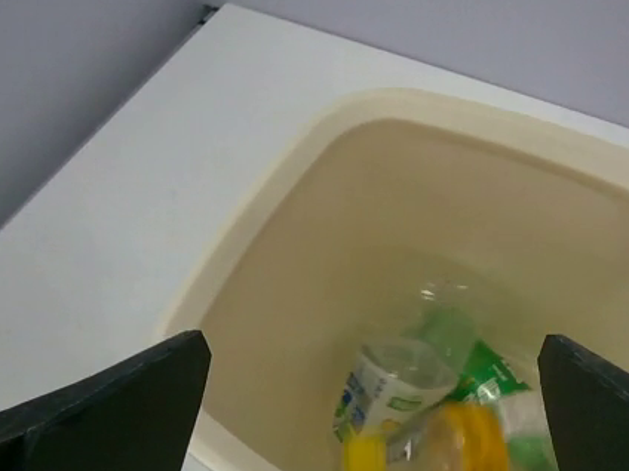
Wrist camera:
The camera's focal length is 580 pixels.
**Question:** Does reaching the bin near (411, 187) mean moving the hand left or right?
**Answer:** right

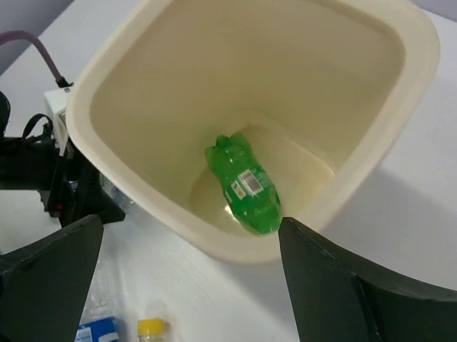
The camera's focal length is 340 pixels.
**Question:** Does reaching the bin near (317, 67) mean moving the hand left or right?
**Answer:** right

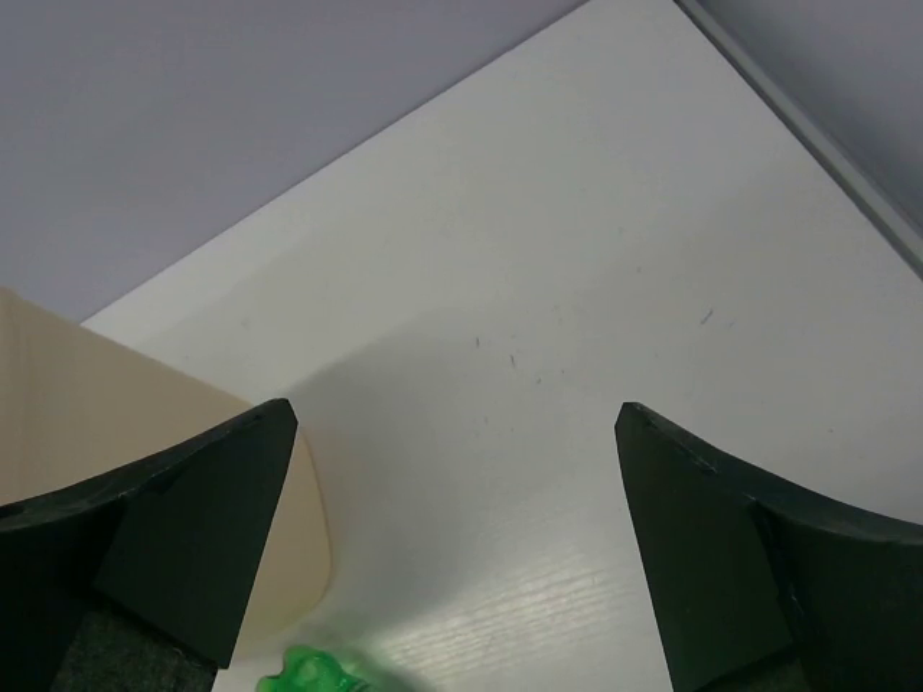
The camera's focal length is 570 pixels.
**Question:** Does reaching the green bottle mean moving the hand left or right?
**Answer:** left

